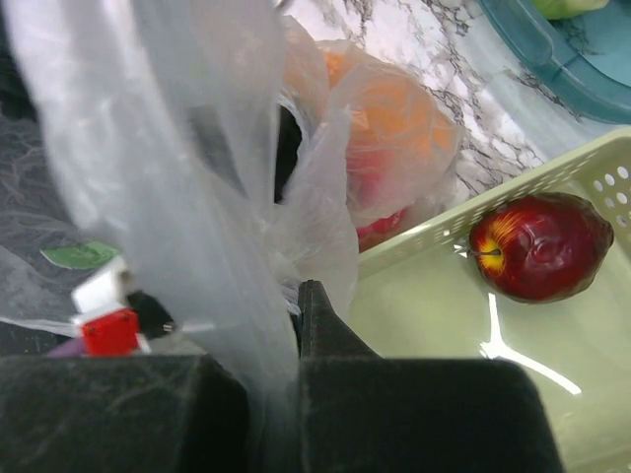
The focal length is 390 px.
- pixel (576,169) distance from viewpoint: 267 mm
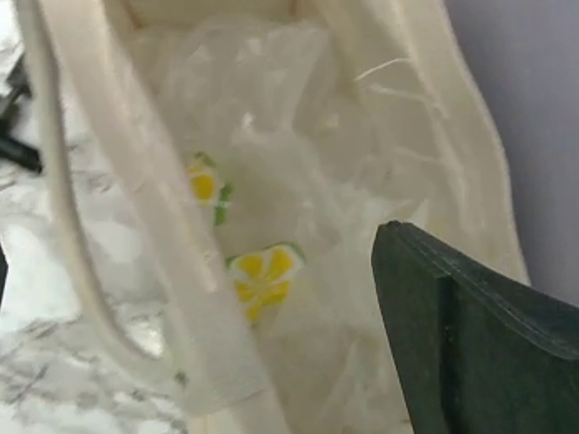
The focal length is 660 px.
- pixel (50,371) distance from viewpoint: 489 mm
